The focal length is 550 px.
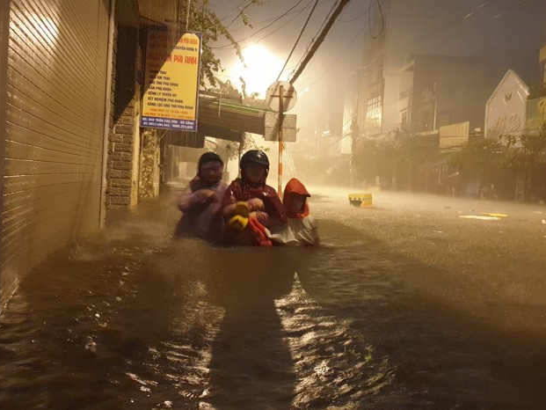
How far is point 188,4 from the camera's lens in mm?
12478

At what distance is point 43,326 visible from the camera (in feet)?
11.2

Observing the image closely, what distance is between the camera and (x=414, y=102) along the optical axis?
50.0 metres

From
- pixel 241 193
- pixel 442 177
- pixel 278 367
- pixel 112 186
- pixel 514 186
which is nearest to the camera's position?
pixel 278 367

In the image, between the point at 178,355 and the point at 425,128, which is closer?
the point at 178,355

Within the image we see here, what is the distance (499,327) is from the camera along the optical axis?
3.53 meters

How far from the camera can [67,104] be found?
589 cm

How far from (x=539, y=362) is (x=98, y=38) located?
697 centimetres

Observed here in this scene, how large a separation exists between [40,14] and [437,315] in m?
3.81

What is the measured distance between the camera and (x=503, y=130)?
3385 centimetres

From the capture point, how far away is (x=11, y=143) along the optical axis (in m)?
3.87

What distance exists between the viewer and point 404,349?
3065 mm

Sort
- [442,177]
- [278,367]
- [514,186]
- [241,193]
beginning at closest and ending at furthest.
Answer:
[278,367]
[241,193]
[514,186]
[442,177]

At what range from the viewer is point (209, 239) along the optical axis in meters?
7.67

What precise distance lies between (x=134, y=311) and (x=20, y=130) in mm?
1552

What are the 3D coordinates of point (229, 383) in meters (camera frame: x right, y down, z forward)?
(-0.20, 0.82, 2.57)

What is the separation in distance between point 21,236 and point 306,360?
2.67m

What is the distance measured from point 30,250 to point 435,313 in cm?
337

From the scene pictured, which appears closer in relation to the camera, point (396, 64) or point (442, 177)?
point (442, 177)

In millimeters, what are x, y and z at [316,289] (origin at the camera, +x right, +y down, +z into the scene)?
(389, 745, 4801)

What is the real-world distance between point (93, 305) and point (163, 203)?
12.3 metres

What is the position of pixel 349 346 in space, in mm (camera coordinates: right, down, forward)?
(443, 814, 3141)

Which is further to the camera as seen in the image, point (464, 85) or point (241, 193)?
point (464, 85)
